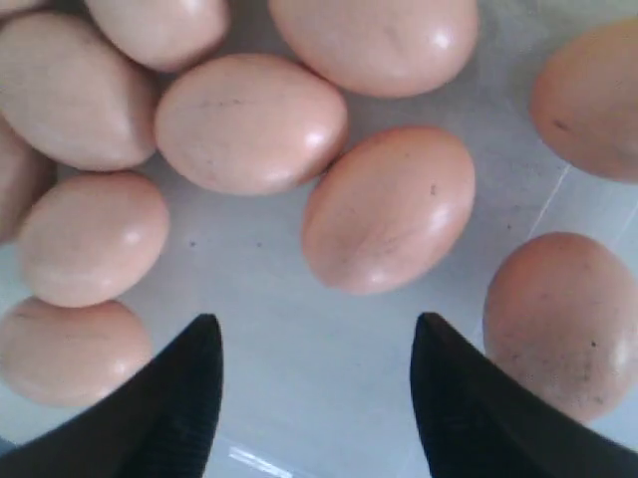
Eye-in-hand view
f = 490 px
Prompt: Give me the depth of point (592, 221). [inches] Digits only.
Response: 6.2

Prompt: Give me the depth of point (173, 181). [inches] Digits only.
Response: 7.2

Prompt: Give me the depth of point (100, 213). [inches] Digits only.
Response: 6.1

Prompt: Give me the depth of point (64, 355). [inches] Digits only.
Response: 6.8

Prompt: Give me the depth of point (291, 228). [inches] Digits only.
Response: 7.1

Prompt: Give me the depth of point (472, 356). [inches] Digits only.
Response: 3.8

